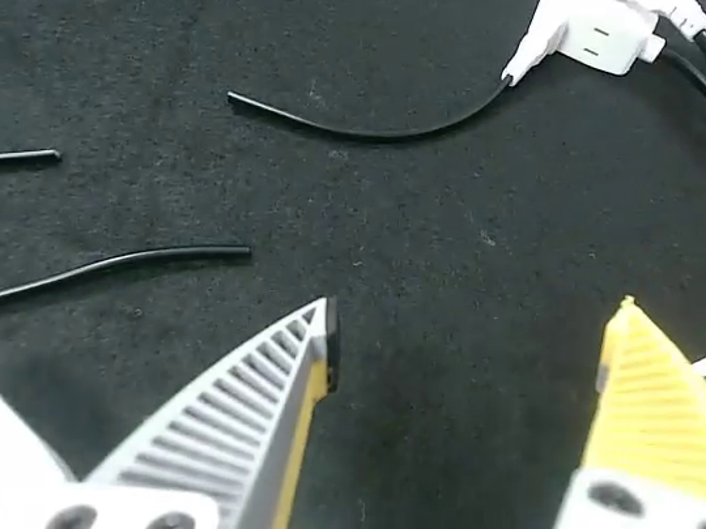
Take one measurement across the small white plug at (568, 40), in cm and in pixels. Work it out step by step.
Real size ≈ 4.7 cm
Edges: (531, 21), (627, 70)
Size in the image = sqrt((627 - 531)^2 + (70 - 21)^2) = 108 px
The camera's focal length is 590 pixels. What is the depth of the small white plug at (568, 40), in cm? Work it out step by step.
Distance = focal length * real size / size in the image = 590 * 4.7 / 108 = 25.7 cm
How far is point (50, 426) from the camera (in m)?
0.155
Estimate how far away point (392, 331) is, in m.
0.182
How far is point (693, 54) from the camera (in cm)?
27.1
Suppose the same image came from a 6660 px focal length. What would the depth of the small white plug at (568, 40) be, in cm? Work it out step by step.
Distance = focal length * real size / size in the image = 6660 * 4.7 / 108 = 289.8 cm
